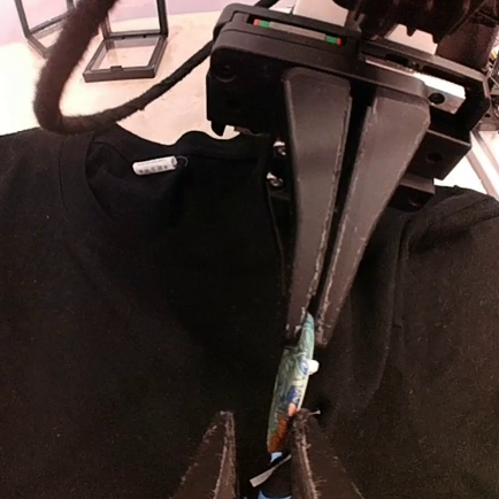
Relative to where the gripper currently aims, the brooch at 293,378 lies 0.008 m right and 0.008 m up.
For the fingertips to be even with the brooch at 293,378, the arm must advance 0.009 m.
